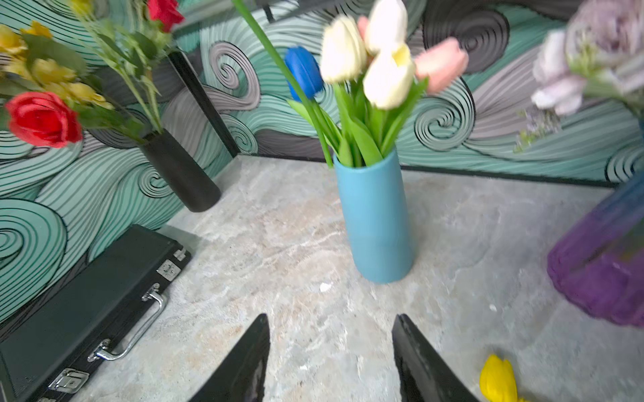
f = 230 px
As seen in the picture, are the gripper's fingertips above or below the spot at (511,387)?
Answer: Above
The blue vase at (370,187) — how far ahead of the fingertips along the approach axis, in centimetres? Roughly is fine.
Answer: 17 centimetres
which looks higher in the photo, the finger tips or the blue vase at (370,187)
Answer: The blue vase at (370,187)
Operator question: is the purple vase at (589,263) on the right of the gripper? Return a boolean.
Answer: True
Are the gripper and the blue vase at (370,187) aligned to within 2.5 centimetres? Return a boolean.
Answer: False
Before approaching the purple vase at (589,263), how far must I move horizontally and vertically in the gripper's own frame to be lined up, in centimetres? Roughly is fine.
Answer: Right: 30 centimetres, down: 9 centimetres
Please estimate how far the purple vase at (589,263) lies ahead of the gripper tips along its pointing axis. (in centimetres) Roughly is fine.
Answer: 14 centimetres
